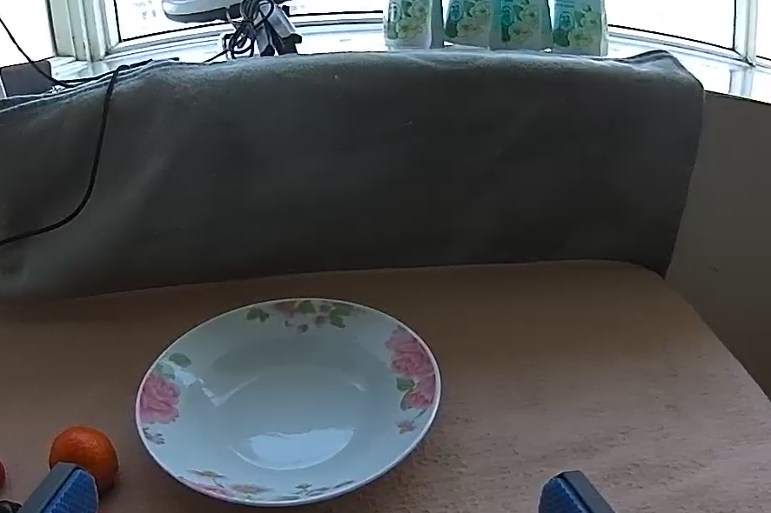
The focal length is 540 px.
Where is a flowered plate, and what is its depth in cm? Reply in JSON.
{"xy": [278, 400], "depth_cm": 33.7}
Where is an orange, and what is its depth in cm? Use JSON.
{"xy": [85, 447], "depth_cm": 27.5}
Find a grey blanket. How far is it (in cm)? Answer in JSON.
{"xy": [332, 161], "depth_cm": 38.6}
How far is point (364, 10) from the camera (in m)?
1.008
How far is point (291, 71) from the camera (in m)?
0.358
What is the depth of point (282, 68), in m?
0.359
